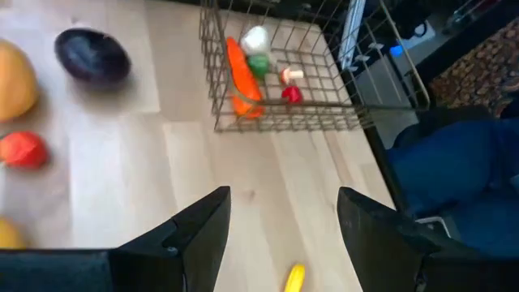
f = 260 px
Q1. Sweeping the carrot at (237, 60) closer to the eggplant: fingers go on which side of the carrot, right or left, in the camera view?
A1. Right

Q2. Which half of a mirrored copy of this photo contains the eggplant, right or left?
A2. Right

